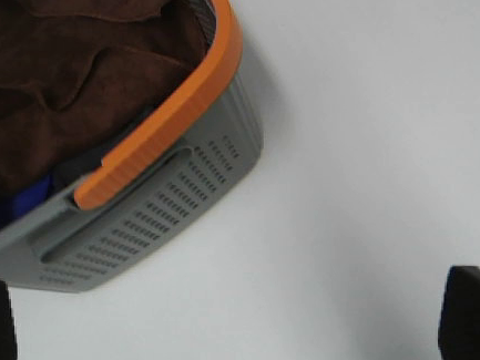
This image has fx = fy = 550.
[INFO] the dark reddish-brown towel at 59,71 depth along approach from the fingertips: 37.8 cm
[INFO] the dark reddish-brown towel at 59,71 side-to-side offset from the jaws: left: 13.8 cm
